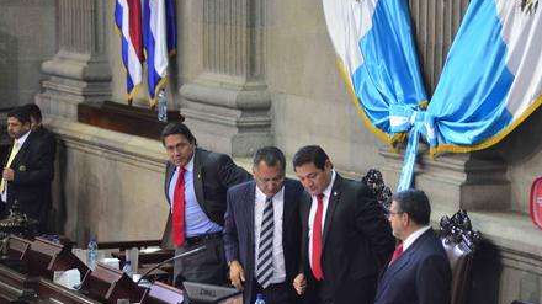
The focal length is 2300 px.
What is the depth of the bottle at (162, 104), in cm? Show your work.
Edge pixels: (162, 87), (162, 121)
True span ≈ 25.9 cm
Apparent span = 121 - 87 = 34 px
Distance from the camera = focal length · true span / apparent span = 2300 · 25.9 / 34 = 1752.1 cm
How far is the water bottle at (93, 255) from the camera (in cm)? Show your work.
Edge pixels: (93, 237), (91, 269)
True span ≈ 20.2 cm
Apparent span = √((93 - 91)² + (269 - 237)²) = 32 px
Distance from the camera = focal length · true span / apparent span = 2300 · 20.2 / 32 = 1451.9 cm
